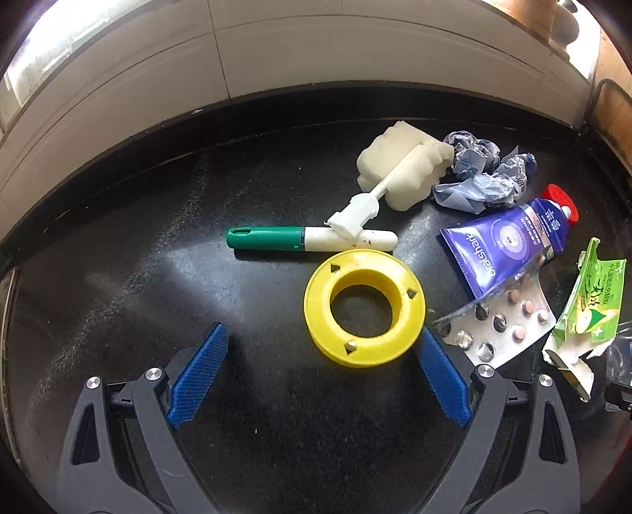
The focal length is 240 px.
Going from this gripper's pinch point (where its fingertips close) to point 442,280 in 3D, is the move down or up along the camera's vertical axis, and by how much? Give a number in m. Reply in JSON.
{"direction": "up", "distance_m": 0.021}

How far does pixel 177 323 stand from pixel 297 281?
0.076m

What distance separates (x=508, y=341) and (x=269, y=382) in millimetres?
137

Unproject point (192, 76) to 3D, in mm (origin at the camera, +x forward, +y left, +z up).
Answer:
(153, 113, 163)

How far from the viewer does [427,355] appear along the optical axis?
0.092m

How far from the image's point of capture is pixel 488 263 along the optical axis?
0.124m

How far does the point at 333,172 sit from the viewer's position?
6.93 inches

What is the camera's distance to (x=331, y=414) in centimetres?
9.6

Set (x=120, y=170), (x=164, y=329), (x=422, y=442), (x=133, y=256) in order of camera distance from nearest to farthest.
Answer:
(x=422, y=442) → (x=164, y=329) → (x=133, y=256) → (x=120, y=170)

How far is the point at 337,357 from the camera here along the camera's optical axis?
93 millimetres

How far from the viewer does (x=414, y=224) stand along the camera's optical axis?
0.488 feet

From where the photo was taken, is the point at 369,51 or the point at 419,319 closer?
the point at 419,319

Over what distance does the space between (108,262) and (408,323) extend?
0.217 meters

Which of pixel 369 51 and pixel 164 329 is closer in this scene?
pixel 164 329

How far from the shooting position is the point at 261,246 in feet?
0.440

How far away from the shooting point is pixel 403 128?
0.155 m

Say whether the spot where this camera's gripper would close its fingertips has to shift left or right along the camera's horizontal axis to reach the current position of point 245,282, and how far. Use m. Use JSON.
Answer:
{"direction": "left", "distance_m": 0.040}

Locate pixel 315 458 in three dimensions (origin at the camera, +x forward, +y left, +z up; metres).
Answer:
(0.084, 0.001, -0.094)

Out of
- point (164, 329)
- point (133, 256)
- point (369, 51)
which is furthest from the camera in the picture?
point (369, 51)

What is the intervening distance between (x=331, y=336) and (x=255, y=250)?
7.3cm

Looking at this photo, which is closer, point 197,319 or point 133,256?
point 197,319

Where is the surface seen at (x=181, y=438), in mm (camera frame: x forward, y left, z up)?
(86, 72, -96)

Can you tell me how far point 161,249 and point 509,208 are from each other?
26.3 centimetres

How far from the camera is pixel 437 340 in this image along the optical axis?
91 millimetres

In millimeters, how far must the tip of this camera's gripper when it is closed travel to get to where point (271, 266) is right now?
39

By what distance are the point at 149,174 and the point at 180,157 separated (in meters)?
0.039

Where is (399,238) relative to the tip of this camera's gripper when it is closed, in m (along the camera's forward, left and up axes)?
(0.013, -0.051, 0.046)
